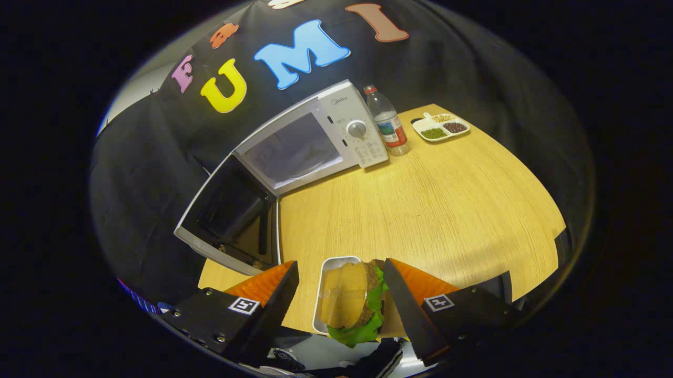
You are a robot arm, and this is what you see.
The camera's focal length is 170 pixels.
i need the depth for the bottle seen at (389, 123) 346 mm.
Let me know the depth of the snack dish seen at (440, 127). 387 mm.
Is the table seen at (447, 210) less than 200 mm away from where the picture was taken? No.
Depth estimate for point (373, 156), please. 394 mm.
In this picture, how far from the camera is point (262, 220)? 371 mm.
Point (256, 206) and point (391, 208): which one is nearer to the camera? Point (391, 208).
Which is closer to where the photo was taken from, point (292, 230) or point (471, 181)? Point (471, 181).
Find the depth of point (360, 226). 331 mm.
